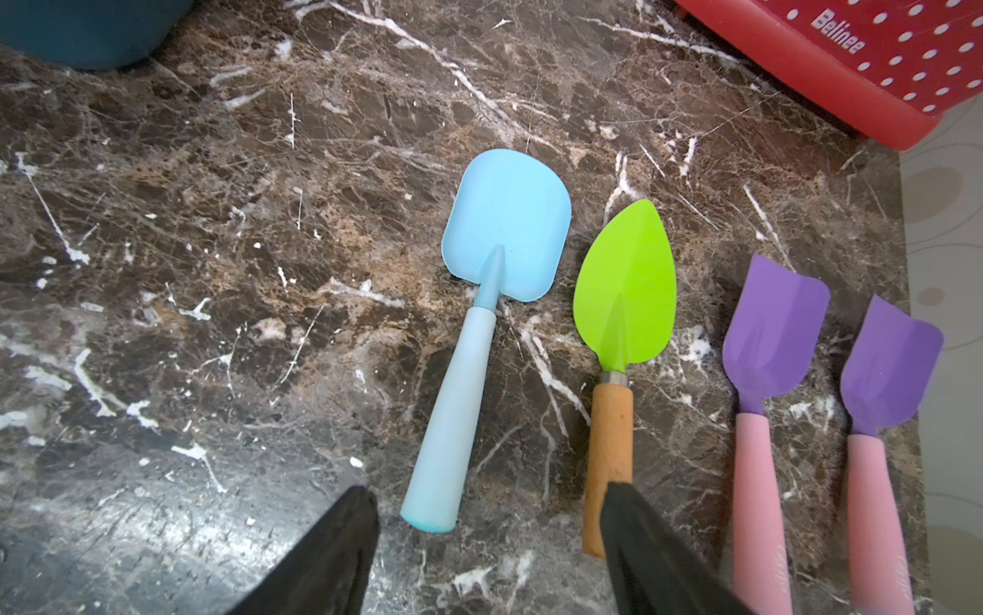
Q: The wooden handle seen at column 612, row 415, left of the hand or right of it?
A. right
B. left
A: A
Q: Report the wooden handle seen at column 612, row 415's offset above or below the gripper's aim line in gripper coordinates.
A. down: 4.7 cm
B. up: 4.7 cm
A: A
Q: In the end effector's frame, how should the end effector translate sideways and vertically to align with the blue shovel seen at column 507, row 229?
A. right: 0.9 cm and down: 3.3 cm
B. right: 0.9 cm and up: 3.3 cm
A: B
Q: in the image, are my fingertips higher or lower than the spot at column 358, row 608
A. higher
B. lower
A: A
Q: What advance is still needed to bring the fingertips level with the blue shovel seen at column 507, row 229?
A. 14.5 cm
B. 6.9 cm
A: A
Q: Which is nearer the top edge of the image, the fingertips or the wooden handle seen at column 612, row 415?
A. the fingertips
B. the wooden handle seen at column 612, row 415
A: B
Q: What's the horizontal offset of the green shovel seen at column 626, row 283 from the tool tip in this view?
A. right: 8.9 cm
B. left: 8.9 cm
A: A
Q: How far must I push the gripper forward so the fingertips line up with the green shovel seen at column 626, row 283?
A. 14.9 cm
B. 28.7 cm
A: A
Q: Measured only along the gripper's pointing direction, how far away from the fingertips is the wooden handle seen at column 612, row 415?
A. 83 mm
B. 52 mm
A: A
